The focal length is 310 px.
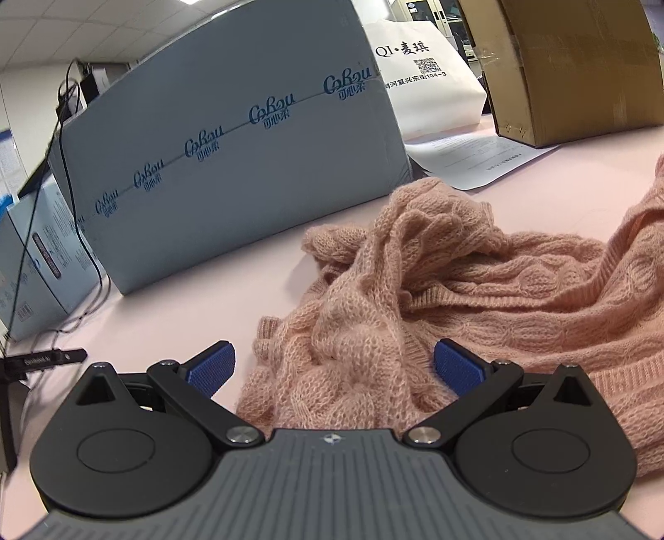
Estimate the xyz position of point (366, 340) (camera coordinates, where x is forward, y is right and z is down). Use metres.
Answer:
(0.116, 0.013, 0.027)

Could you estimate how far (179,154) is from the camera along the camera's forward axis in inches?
12.60

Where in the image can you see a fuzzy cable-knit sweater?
(448, 290)

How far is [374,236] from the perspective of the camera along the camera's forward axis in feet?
0.52

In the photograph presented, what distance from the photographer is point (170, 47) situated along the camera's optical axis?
0.821ft

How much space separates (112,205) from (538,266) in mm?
472

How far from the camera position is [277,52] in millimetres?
270

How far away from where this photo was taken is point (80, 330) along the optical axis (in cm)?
38.3

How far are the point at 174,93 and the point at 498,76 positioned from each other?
445 mm

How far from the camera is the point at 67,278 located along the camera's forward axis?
1.631 feet

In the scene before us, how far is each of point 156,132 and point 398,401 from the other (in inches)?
14.82

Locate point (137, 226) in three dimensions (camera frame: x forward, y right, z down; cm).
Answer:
(36.3, -26.9, -6.0)

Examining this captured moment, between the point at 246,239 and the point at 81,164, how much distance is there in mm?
274

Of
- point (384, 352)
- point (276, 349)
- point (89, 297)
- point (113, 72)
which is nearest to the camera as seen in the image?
point (384, 352)

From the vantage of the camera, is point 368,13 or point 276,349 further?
point 368,13

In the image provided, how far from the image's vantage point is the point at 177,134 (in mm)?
308

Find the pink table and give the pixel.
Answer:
(174,299)

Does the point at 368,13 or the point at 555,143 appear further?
the point at 368,13

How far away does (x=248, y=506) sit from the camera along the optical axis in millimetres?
39
